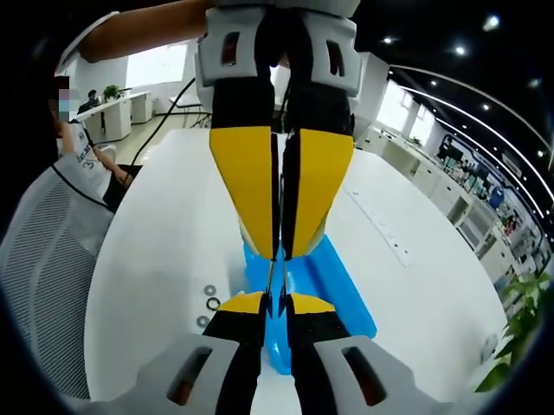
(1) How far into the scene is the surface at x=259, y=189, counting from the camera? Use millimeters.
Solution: 61 mm
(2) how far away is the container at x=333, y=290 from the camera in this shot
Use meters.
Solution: 0.230 m
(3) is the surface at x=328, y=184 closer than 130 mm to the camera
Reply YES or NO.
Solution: YES
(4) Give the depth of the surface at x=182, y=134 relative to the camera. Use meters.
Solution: 0.611 m
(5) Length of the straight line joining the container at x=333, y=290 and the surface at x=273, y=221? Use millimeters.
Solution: 211 mm
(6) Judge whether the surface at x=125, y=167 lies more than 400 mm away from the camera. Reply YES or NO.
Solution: YES
